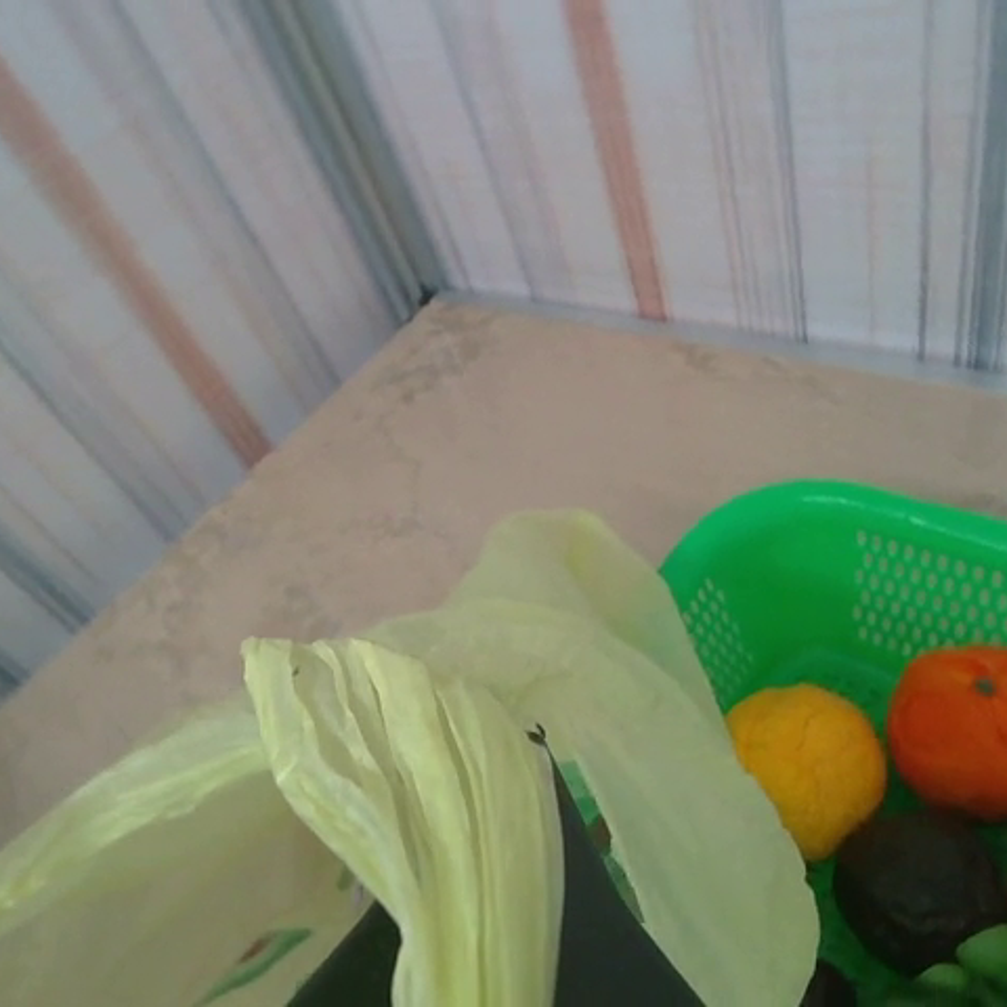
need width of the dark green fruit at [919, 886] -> I'd estimate 5.8 cm.
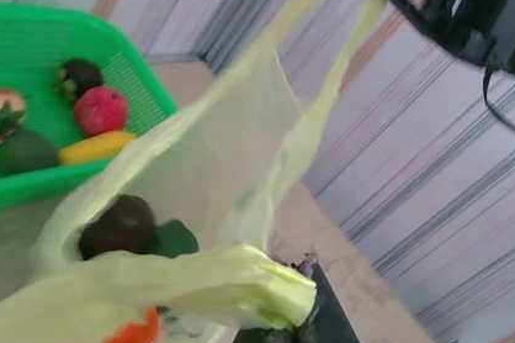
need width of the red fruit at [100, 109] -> I'd estimate 6.9 cm.
